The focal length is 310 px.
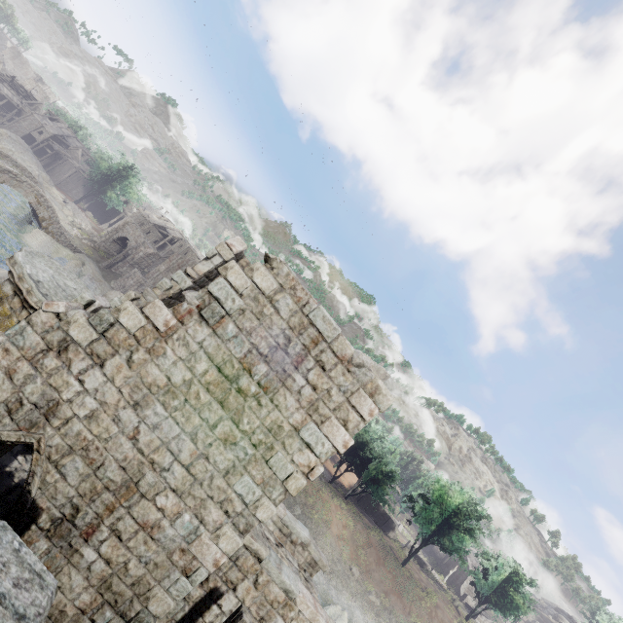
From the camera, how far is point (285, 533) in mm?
10602

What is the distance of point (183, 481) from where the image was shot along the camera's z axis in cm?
611

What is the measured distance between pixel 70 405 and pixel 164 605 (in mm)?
4205

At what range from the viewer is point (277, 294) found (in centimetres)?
659

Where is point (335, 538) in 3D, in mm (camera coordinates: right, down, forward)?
(2601, 24787, 33969)

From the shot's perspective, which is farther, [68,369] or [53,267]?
[53,267]

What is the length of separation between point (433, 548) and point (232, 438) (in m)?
81.8

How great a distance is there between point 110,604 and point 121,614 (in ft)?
0.95

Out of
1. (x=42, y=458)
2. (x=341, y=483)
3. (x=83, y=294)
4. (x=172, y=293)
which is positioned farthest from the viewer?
(x=341, y=483)

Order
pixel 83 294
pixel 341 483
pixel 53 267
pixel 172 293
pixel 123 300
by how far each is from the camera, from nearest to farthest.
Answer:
pixel 83 294
pixel 53 267
pixel 123 300
pixel 172 293
pixel 341 483

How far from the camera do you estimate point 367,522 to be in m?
42.1

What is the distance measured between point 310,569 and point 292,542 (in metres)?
1.15

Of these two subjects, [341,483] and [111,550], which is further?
[341,483]

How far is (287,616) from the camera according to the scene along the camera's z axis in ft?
24.4

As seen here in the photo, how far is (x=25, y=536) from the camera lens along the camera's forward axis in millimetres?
5617

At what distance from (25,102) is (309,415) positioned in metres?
108

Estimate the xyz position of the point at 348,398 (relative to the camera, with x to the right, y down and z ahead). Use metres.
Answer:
(0.81, 1.88, 6.71)

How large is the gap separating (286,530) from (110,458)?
726 centimetres

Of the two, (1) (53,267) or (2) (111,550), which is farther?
(1) (53,267)

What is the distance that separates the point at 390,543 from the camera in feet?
139

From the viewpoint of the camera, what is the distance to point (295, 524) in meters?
10.7

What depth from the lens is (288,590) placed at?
7.42 m

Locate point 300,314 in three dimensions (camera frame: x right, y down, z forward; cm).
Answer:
(-24, 7, 666)
